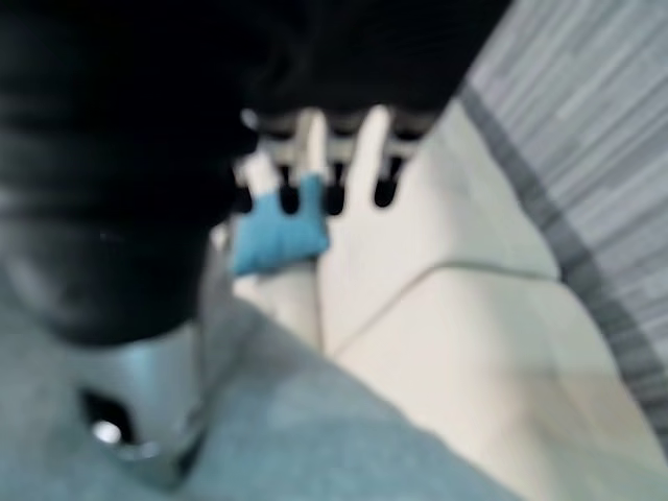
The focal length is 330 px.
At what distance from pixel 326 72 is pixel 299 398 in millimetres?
109

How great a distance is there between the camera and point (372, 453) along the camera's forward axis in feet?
0.388

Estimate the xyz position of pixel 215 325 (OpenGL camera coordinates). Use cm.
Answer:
(-4.2, -2.4, -13.4)

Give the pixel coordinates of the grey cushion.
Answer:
(313, 439)

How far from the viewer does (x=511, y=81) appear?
71.0 centimetres

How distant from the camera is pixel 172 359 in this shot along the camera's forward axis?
0.092m

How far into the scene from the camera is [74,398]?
0.110 m

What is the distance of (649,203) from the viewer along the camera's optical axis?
18.99 inches

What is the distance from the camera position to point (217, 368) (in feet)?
0.414

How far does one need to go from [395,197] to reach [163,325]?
0.104 metres

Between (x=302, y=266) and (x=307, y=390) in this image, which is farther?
(x=302, y=266)

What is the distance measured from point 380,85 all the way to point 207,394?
11.2 cm

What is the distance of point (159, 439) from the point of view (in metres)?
0.099

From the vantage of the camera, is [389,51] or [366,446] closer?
[389,51]

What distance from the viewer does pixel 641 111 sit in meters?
0.492

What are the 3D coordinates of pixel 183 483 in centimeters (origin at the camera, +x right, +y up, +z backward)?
(-4.3, -7.0, -10.6)

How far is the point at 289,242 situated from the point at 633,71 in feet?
2.306

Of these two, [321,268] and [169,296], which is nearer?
[169,296]
